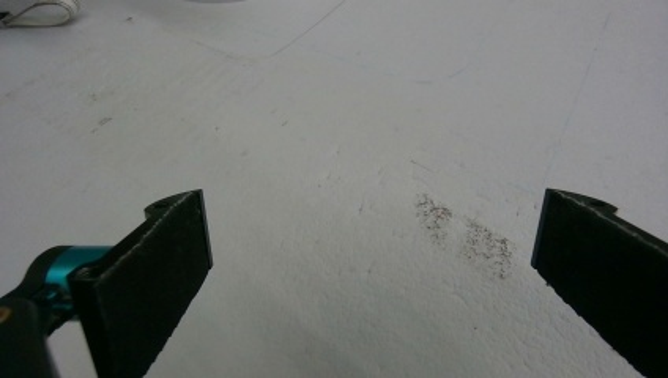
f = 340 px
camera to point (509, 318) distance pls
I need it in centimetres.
around 14 centimetres

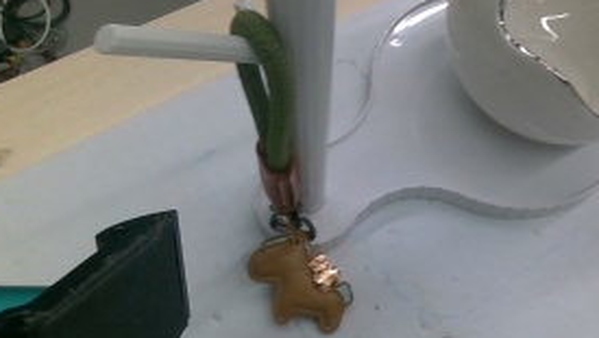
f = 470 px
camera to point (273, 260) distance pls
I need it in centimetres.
around 24 centimetres

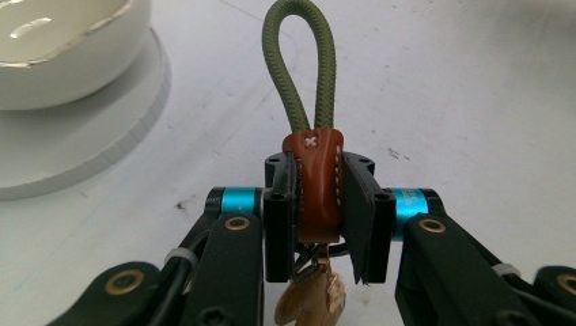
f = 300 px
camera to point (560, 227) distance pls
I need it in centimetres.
around 20 centimetres

